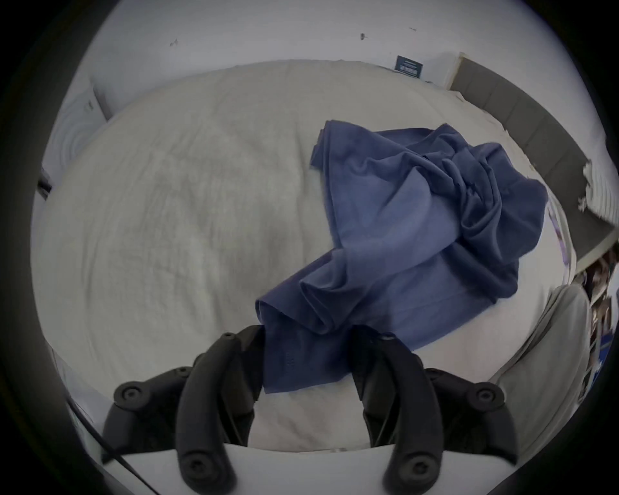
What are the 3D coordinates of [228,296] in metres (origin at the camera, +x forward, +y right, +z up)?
(0.117, -0.057, -0.034)

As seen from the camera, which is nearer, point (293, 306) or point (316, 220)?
point (293, 306)

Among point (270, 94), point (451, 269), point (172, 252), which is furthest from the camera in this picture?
point (270, 94)

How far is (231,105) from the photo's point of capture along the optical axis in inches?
9.02

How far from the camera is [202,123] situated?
205 mm

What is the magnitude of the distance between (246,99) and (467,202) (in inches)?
14.44

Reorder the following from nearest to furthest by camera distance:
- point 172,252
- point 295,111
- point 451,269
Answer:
point 172,252, point 451,269, point 295,111

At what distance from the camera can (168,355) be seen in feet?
0.304

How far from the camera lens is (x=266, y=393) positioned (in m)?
0.099

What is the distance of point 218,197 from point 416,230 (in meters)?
0.173

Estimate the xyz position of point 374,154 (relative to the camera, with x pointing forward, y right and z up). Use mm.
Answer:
(177, 71, 104)

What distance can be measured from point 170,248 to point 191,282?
40 mm

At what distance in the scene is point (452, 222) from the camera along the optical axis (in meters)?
0.149

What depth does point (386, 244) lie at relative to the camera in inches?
4.85

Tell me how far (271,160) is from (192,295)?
14.4cm

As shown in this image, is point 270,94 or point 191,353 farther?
point 270,94

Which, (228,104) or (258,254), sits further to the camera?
(228,104)

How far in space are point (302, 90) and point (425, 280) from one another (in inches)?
14.68

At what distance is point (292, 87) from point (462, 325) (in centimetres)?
47.3

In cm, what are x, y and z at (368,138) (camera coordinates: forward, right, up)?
(17.4, 6.6, 12.2)

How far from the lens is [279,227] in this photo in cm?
13.9

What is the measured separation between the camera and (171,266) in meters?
0.121

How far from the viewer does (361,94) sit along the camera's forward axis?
27.8cm
